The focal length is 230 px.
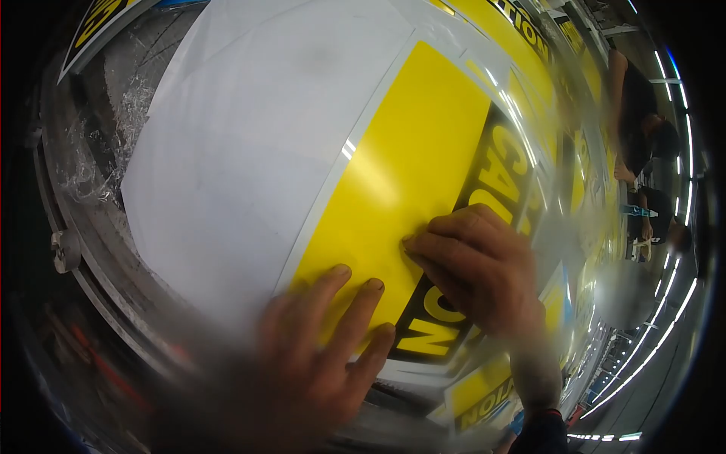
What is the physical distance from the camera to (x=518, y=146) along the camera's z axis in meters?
0.24

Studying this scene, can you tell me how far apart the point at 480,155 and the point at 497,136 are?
4.4 centimetres

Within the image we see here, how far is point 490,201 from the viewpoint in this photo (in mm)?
230

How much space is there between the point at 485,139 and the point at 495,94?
2.92 inches

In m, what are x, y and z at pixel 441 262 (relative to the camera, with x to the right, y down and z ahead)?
(0.063, 0.025, 0.162)

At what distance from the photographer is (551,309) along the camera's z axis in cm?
30.6

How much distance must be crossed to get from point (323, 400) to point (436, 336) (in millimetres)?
162

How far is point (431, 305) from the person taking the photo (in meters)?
0.23

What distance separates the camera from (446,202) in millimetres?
214

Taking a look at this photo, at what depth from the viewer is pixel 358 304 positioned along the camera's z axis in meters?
0.17

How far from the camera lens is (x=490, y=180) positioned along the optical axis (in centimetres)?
22.6

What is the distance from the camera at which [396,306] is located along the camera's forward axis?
0.706 ft

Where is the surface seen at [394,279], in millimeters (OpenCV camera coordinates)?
(36, 47, 211)

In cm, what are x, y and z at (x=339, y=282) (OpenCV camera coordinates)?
(-1.3, 4.1, 17.6)

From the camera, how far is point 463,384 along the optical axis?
0.27m
